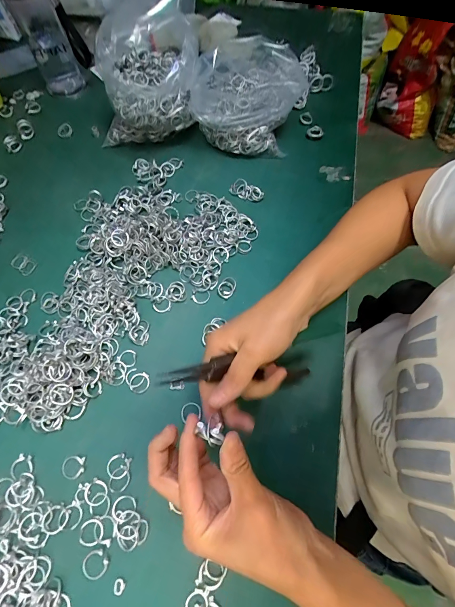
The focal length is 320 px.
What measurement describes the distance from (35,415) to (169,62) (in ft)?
1.59

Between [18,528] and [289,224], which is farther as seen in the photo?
[289,224]

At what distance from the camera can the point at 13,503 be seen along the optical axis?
30.3 cm

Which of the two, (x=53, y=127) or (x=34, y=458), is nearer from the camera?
(x=34, y=458)

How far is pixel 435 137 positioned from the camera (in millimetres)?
1588

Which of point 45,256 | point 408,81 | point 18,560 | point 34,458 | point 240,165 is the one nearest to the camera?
point 18,560

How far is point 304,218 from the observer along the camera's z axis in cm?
45.9

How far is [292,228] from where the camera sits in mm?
456

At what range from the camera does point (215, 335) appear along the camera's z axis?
0.26 meters

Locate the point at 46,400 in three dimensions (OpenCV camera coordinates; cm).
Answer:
(-18.4, 9.9, 32.5)

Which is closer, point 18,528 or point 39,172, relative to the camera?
point 18,528

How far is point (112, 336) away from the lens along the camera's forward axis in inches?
14.78

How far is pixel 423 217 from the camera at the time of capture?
30.1 cm

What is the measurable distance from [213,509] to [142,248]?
30.0cm

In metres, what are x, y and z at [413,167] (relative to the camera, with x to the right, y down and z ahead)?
(1.055, -0.768, 1.809)

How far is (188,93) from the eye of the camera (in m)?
0.45

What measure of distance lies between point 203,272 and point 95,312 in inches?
5.46

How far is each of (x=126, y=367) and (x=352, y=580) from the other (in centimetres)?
27.2

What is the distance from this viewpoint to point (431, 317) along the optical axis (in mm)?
246

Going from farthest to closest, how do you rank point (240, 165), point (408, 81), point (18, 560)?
point (408, 81) > point (240, 165) > point (18, 560)

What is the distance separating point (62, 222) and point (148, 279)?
160 mm

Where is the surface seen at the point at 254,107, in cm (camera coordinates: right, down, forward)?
(3.8, -27.8, 45.3)

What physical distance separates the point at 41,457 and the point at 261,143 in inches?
19.13
